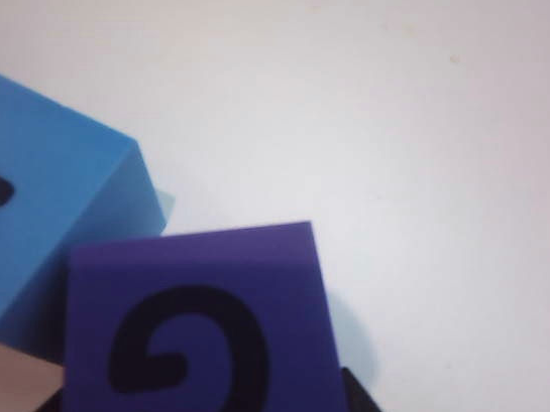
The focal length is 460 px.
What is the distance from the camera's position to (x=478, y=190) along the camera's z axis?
0.16m

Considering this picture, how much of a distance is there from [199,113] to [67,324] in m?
0.10

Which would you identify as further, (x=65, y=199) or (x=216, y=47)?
(x=216, y=47)

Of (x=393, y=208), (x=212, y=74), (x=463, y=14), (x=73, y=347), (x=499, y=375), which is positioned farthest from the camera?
(x=463, y=14)

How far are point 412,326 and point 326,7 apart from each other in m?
0.14

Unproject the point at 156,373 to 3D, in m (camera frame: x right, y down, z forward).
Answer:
(-0.022, 0.031, 0.085)

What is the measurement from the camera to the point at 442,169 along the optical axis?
167 mm

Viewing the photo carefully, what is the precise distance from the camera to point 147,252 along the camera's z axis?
96mm

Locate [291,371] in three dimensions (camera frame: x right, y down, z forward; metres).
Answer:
(0.003, 0.031, 0.087)

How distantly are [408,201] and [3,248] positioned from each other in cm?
12.3

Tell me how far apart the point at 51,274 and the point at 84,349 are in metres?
0.02

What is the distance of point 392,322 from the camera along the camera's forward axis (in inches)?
5.61

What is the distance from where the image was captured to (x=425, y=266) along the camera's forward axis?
0.15 m

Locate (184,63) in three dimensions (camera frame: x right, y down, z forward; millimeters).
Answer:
(-36, -57, 182)

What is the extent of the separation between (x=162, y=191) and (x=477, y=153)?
11.5 cm

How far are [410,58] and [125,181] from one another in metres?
0.13

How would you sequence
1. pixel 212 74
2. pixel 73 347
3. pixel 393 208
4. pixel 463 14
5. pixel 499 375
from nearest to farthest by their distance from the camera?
1. pixel 73 347
2. pixel 499 375
3. pixel 393 208
4. pixel 212 74
5. pixel 463 14

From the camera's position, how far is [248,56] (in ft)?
0.61

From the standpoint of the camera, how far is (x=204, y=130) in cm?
16.9

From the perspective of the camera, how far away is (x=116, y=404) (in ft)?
0.27

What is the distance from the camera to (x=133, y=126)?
168 millimetres

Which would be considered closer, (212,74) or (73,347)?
(73,347)

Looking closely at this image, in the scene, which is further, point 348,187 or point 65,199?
point 348,187
